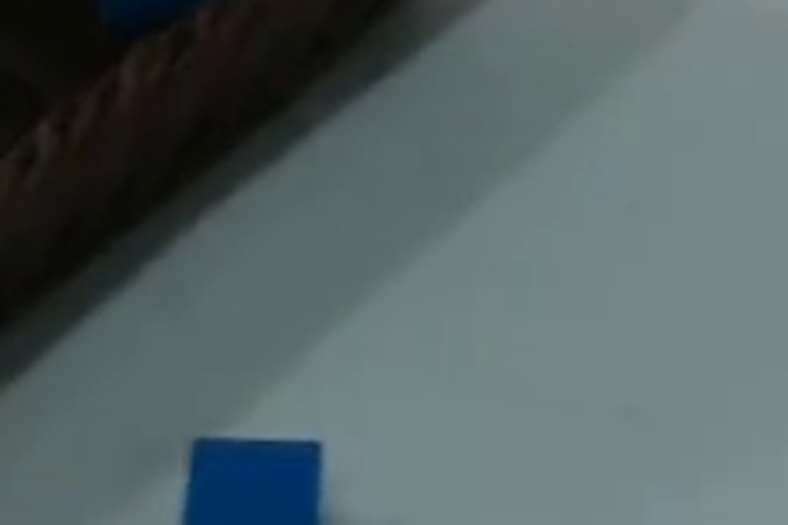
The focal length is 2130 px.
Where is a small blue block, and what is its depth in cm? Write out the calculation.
Location: (257, 491)
Edges: (183, 523), (320, 523)
Size in the image = 320 - 183 = 137 px
Actual size ≈ 2.9 cm
Distance = focal length * actual size / size in the image = 2130 * 2.9 / 137 = 45.1 cm
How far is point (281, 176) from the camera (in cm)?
56.7
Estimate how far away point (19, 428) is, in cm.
51.0
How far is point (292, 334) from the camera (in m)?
0.529
